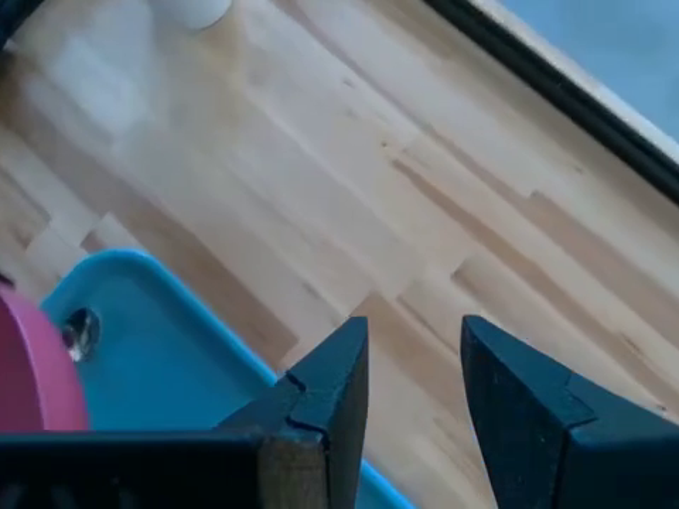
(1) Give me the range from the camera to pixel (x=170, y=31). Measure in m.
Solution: About 0.488 m from the camera.
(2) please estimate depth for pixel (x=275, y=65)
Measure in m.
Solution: Approximately 0.465 m.
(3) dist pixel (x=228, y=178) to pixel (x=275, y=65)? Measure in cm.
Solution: ~12.3 cm
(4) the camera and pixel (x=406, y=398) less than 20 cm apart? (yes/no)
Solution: no
